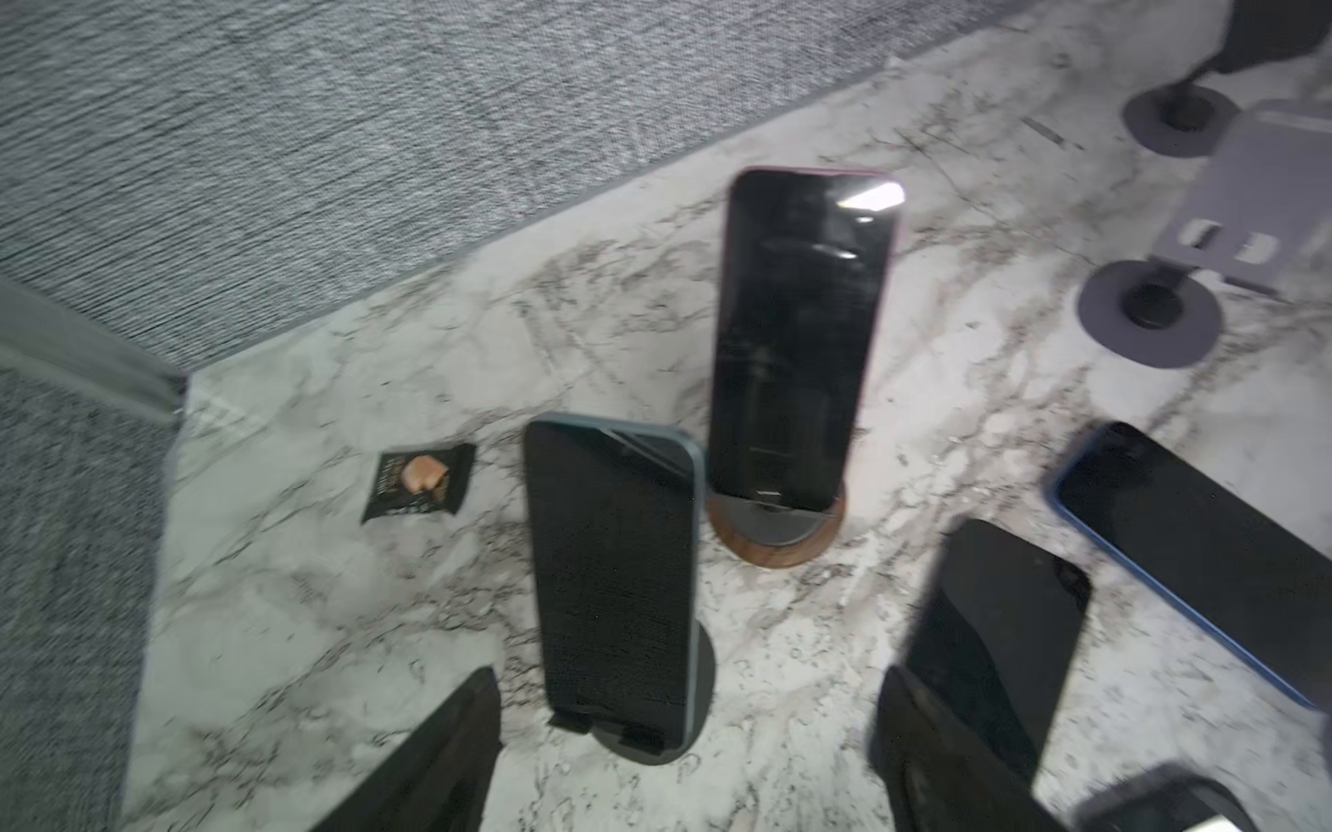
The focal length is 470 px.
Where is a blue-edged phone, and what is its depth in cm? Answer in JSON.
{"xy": [612, 475], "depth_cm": 16.9}
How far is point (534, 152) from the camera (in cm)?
44.7
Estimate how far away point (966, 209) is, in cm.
37.4
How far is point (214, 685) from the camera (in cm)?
31.8
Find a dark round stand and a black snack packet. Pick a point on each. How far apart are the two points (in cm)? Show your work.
Dark round stand: pixel (1149, 313), depth ≈ 31.2 cm
Black snack packet: pixel (418, 478), depth ≈ 33.4 cm
Gap in the image plane ≈ 51.3 cm
Depth gap = 33.4 − 31.2 = 2.2 cm
Straight-line distance = √(gap in the image plane² + depth gap²) = √(51.3² + 2.2²) = 51.3 cm
